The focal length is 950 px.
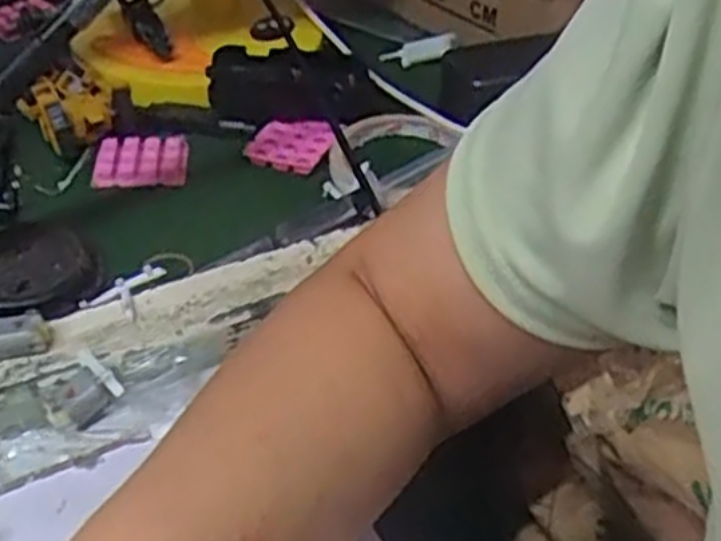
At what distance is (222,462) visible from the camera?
29.4 cm

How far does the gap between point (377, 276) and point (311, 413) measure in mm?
68

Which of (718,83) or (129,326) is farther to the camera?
(129,326)

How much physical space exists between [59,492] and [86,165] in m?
0.26

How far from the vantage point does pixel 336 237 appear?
21.50 inches

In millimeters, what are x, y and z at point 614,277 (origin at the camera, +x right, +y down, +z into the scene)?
(78, 2, 294)

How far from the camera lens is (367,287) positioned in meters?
0.36

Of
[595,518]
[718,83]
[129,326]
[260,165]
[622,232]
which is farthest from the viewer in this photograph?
[595,518]

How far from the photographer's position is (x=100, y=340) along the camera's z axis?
46.9cm

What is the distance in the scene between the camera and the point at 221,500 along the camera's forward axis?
282mm

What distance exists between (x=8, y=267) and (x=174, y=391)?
0.435ft

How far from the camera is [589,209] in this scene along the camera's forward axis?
11.25 inches

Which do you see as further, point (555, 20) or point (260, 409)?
point (555, 20)

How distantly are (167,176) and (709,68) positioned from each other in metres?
0.42

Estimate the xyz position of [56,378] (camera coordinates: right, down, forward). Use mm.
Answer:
(-147, 52, 452)

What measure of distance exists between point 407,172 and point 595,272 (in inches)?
11.56

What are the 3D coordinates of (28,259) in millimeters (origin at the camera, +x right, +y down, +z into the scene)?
(-186, -6, 523)

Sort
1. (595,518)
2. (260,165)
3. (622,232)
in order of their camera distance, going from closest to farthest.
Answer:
1. (622,232)
2. (260,165)
3. (595,518)

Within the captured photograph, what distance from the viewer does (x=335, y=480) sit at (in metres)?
0.32

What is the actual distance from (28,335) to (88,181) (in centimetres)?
17.2

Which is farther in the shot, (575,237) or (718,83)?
(575,237)

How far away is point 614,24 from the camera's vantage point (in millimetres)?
275

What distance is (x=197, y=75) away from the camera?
679 millimetres
